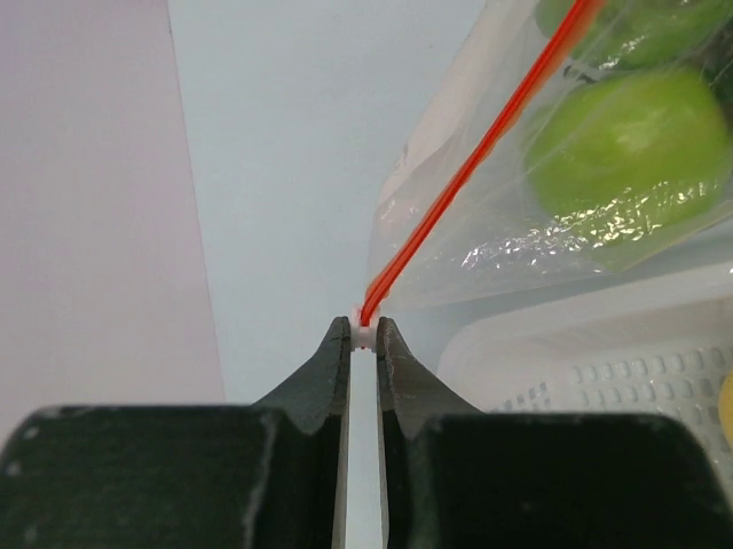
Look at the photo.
Query: Tell me how far into the scene pixel column 335, row 359 sits, measured from the camera.
A) 34.9 centimeters B) 19.2 centimeters C) 10.5 centimeters D) 63.5 centimeters
Result: C) 10.5 centimeters
Query: From pixel column 335, row 359, how far is pixel column 94, row 193?
A) 44.9 centimeters B) 67.4 centimeters
Result: A) 44.9 centimeters
Query: Would you say pixel column 94, row 193 lies more than 20 centimeters from where the camera is?
A) Yes B) No
Result: A) Yes
Query: please estimate depth for pixel column 205, row 135
A) 15.6 centimeters B) 51.0 centimeters C) 92.2 centimeters D) 28.2 centimeters
Result: B) 51.0 centimeters
Query: Taking depth into account, what's the distance between pixel column 246, row 292 and pixel column 45, row 174?
A) 13.2 centimeters B) 58.2 centimeters C) 35.5 centimeters D) 21.7 centimeters
Result: D) 21.7 centimeters
Query: Not the pixel distance, the real one: how far is pixel column 205, row 135 from pixel column 146, row 341?
A) 15.8 centimeters B) 23.8 centimeters
Result: B) 23.8 centimeters
Query: From where this photo was taken, how far away is pixel column 246, row 292?
A) 47.6 centimeters B) 22.7 centimeters C) 32.9 centimeters
Result: A) 47.6 centimeters
Query: Estimate depth: pixel column 576, row 342.
A) 24.8 centimeters B) 143.5 centimeters C) 79.9 centimeters D) 44.5 centimeters
Result: A) 24.8 centimeters
